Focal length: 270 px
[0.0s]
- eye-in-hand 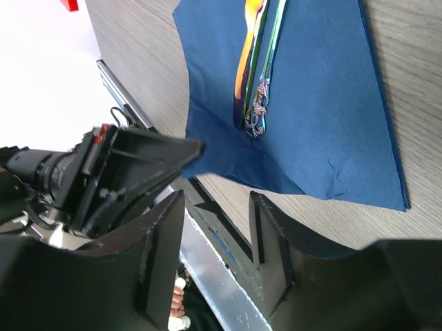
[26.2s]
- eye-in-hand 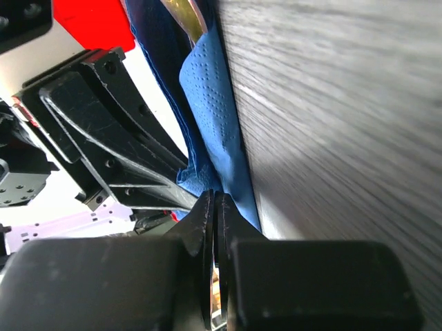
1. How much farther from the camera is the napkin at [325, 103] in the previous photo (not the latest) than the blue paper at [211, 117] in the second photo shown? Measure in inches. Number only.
2.5
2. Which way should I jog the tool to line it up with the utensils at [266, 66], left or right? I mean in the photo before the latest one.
right
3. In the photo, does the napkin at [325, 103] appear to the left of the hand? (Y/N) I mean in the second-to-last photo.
N
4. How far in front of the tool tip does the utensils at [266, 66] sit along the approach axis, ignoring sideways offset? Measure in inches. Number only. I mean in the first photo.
3.9
